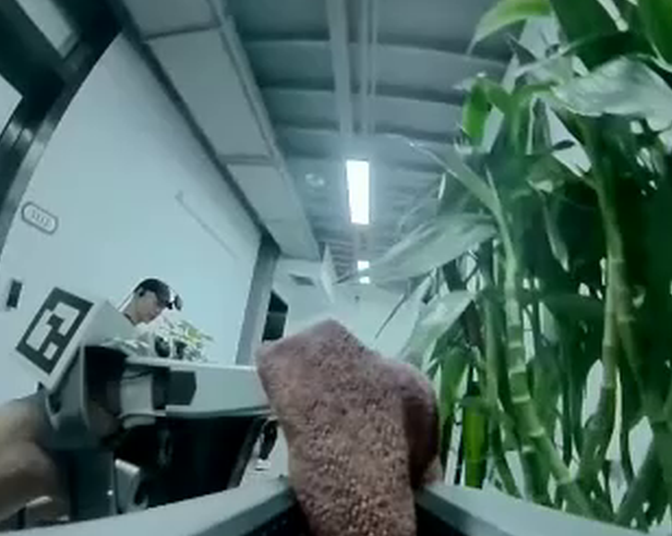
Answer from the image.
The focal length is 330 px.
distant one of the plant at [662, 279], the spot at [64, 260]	the spot at [64, 260]
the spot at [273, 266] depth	484 cm
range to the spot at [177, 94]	269 cm
